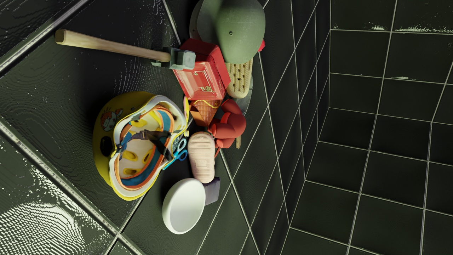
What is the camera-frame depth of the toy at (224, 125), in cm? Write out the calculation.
Edges: (230, 98), (214, 157)
True span across the view ≈ 21.6 cm
Span in pixels = √((230 - 214)² + (157 - 98)²) = 61 px
Focal length ≈ 320 px
Distance = focal length × true span / span in pixels = 320 × 21.6 / 61 = 113.3 cm
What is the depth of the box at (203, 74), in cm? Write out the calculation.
Edges: (193, 38), (193, 100)
True span across the view ≈ 18.5 cm
Span in pixels = 100 - 38 = 62 px
Distance = focal length × true span / span in pixels = 320 × 18.5 / 62 = 95.5 cm
